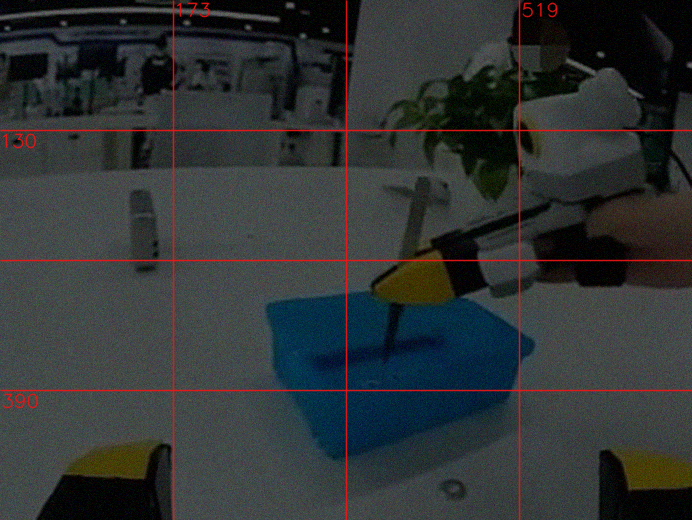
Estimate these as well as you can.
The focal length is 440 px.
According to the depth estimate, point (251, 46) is 450.8 cm from the camera.
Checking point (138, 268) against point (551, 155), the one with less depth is point (551, 155).
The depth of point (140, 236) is 45.4 cm.
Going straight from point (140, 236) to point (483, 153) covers 56.9 cm.
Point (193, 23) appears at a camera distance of 426.1 cm.
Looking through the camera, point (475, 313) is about 35.2 cm away.
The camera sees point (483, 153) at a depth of 72.1 cm.
